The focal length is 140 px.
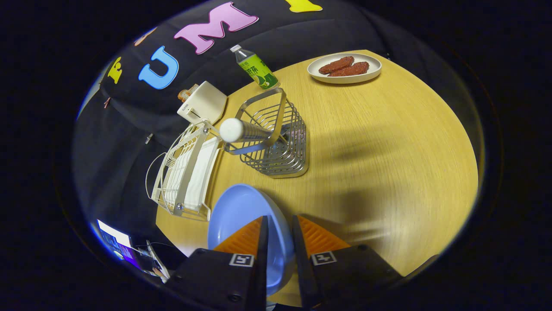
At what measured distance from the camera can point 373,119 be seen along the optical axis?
18.6cm

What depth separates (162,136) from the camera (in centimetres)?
86.4

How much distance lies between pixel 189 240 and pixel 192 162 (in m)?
0.277

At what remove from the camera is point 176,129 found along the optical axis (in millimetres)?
886

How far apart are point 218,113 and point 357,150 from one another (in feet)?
1.565

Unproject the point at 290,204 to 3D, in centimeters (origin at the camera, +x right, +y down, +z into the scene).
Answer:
(1.5, 7.3, 20.3)

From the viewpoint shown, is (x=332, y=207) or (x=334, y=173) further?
(x=334, y=173)

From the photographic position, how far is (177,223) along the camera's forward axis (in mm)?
353

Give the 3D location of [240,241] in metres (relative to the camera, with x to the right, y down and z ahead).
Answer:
(-0.031, 0.072, 0.090)

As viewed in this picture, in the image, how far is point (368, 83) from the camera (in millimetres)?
210

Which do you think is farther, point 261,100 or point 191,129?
point 191,129

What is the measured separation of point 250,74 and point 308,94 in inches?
7.40

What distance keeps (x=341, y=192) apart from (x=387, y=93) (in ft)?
0.755

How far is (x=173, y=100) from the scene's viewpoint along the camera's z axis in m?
0.623

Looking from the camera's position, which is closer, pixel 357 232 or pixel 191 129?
pixel 357 232

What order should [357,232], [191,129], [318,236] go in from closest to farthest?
[318,236] → [357,232] → [191,129]

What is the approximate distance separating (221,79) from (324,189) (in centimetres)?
74.0

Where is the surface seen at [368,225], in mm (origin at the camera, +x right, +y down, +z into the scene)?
(108, 91, 132)

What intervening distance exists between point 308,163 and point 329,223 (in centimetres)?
10.9

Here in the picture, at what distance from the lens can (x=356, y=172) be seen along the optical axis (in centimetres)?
17.4

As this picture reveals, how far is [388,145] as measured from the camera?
6.26 inches

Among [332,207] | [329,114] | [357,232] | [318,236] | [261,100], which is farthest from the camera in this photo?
[261,100]

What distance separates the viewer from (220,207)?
0.232 m
